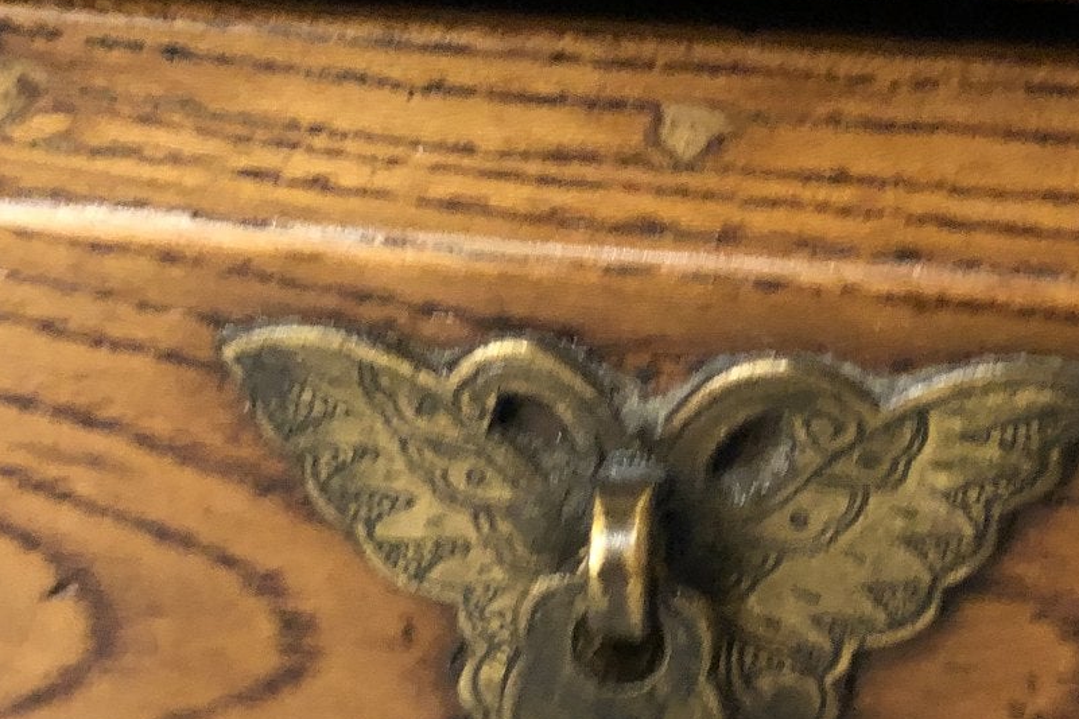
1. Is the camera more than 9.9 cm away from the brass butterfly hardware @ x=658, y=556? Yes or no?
Yes.
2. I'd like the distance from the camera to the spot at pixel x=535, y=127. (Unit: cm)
20.5 cm.
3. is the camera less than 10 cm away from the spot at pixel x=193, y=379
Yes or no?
No.
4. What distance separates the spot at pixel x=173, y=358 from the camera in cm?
21.5 cm.
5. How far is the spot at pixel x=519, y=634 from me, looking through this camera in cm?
21.7 cm.
